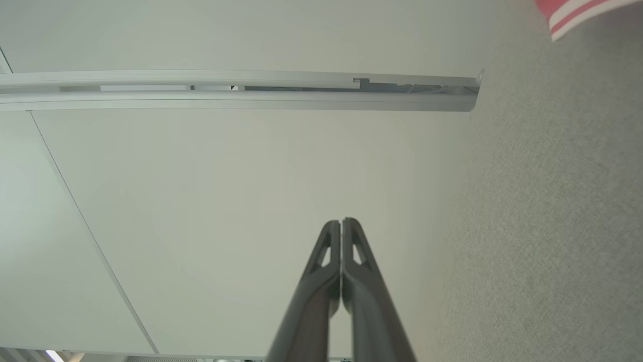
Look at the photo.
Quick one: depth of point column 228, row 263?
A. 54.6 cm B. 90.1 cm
B

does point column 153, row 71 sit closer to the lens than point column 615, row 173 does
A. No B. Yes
A

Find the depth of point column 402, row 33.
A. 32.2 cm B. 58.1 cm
B

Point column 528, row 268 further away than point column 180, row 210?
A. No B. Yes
A

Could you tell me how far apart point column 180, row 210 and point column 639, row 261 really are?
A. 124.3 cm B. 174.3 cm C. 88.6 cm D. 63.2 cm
C

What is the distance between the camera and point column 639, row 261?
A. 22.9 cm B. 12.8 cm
B

